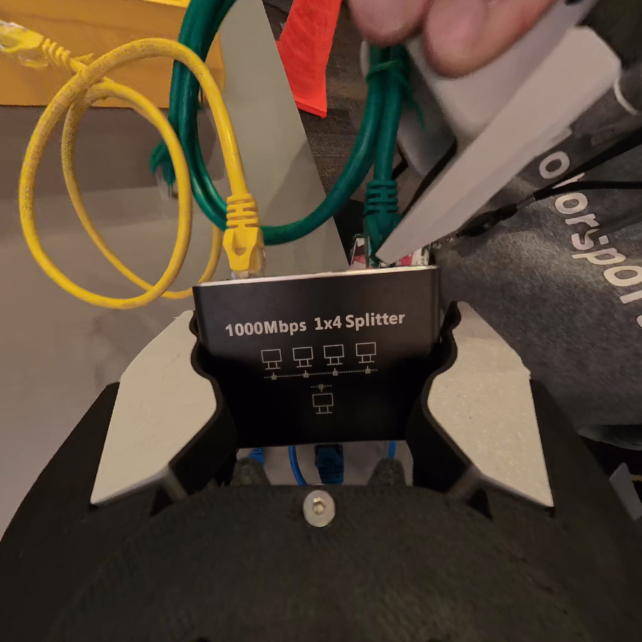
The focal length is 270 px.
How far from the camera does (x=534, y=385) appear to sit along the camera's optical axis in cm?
7.9

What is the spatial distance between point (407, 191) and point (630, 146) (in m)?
0.228

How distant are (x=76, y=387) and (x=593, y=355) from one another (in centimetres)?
42.7

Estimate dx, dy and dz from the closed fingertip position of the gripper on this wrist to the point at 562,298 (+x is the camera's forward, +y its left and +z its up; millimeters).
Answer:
(92, -210, 9)

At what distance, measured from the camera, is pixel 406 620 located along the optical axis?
0.123 ft

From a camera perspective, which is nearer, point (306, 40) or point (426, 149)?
point (426, 149)

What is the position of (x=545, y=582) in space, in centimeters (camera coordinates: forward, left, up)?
(4.2, -3.5, -4.0)

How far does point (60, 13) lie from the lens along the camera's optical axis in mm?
189

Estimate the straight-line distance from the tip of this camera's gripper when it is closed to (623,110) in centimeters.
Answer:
26.6

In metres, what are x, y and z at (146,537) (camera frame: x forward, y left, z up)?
(0.045, 0.029, -0.036)

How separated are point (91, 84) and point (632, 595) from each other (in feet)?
0.713

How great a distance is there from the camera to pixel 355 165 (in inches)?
3.78

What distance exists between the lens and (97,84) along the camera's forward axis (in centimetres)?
11.2

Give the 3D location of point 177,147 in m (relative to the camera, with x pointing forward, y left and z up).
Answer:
(0.103, 0.055, 0.066)

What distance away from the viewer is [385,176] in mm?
94

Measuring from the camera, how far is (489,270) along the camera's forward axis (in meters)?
0.276

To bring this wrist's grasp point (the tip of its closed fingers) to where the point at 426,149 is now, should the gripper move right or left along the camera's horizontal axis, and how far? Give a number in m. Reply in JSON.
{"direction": "right", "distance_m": 0.040}

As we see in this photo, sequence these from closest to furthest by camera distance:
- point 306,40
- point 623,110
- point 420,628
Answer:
1. point 420,628
2. point 623,110
3. point 306,40

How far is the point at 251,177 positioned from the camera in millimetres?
312

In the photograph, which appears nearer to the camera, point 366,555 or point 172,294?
point 366,555

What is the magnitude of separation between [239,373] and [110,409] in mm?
36

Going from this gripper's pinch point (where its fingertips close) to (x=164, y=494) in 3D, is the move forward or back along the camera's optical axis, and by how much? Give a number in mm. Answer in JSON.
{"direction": "back", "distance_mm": 85}

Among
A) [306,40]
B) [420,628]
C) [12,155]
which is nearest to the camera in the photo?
[420,628]

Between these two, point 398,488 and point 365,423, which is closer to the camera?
point 398,488

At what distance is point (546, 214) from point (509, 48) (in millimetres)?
235

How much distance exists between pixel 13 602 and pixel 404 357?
0.314ft

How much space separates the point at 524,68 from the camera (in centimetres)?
6.8
